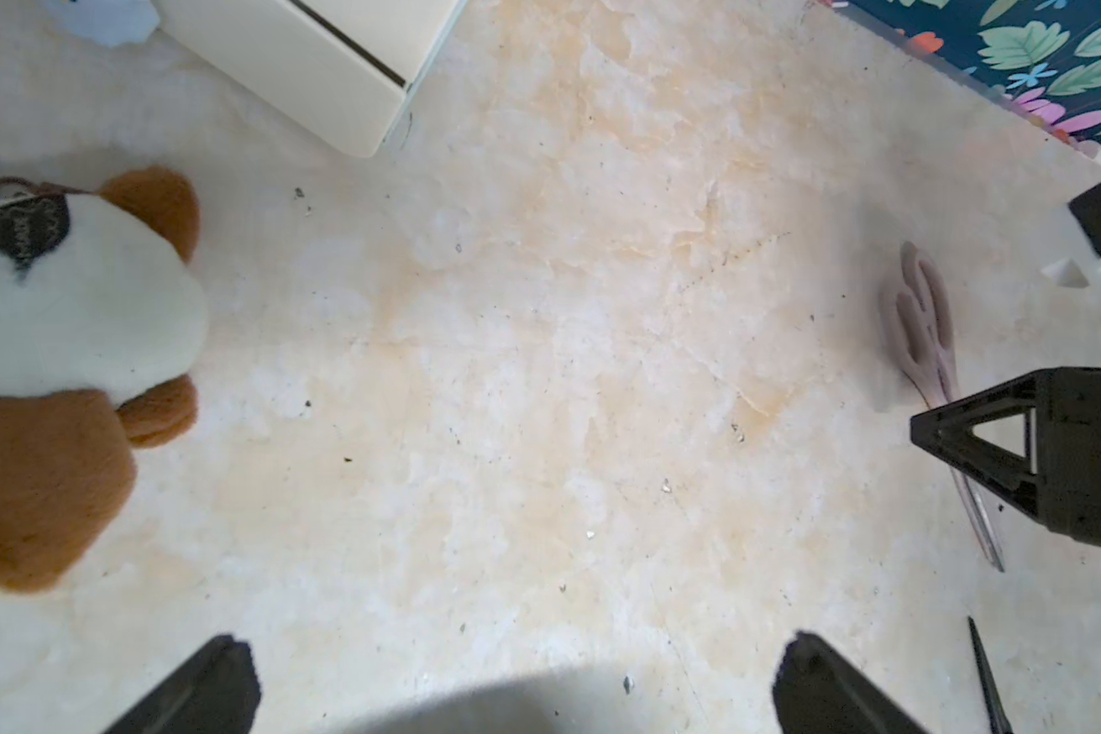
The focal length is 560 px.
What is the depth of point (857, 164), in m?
0.368
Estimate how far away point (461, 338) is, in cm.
22.5
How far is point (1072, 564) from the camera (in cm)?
44.4
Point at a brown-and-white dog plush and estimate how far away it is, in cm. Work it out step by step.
Position in the image: (17, 316)
Opposite edges: (7, 589), (20, 196)
Apparent span = √((20 − 7)² + (589 − 196)²) = 393 px
Physical span ≈ 8.7 cm
Depth = focal length × physical span / apparent span = 560 × 8.7 / 393 = 12.4 cm
